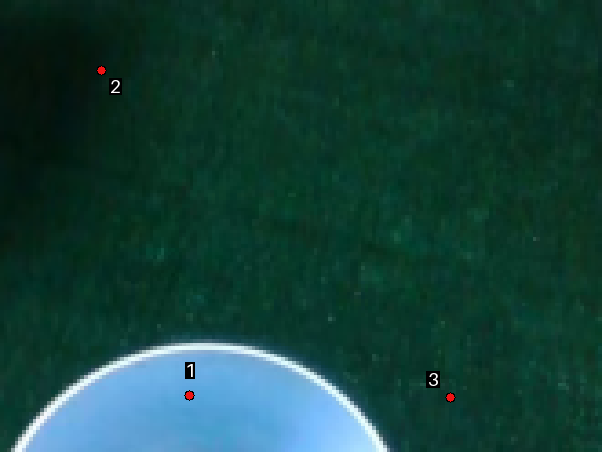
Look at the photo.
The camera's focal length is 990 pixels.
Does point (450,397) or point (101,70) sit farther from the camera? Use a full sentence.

Checking point (450,397) against point (101,70), the farther from the camera turns out to be point (101,70).

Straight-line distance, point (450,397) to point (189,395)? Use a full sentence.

The distance from point (450,397) to point (189,395) is 11.3 centimeters.

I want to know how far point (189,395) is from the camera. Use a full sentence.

Seen from the camera, point (189,395) lies at a depth of 34.0 centimeters.

